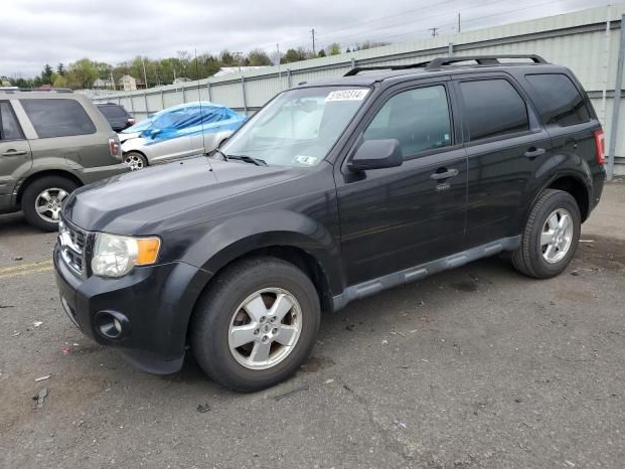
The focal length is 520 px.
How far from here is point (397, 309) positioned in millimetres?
4234

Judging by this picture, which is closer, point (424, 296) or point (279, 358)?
point (279, 358)

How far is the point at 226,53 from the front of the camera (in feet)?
258

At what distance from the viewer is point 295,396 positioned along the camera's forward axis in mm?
3074

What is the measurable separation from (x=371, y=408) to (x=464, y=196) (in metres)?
1.77

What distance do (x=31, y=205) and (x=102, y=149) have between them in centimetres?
120

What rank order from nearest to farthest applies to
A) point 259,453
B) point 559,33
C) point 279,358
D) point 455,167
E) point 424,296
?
1. point 259,453
2. point 279,358
3. point 455,167
4. point 424,296
5. point 559,33

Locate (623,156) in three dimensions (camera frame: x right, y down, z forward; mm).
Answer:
(5279, -1324, 8913)

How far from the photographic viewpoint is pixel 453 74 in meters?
3.98

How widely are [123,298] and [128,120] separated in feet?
49.1

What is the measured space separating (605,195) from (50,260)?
774cm

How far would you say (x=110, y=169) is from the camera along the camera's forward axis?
7.46 m

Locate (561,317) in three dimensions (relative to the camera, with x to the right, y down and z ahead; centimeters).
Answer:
(189, 63, 398)

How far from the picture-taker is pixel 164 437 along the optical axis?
2.74 metres

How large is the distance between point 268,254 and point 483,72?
94.3 inches

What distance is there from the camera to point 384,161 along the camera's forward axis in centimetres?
316

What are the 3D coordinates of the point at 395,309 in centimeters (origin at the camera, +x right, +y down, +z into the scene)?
(67, 61, 424)

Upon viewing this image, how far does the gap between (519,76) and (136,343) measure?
3666 millimetres

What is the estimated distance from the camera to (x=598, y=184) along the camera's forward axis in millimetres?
4906

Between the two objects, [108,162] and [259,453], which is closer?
[259,453]

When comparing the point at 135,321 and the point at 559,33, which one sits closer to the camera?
the point at 135,321

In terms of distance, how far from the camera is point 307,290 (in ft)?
10.4

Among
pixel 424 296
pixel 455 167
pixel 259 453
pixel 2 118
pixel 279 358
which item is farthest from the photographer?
pixel 2 118
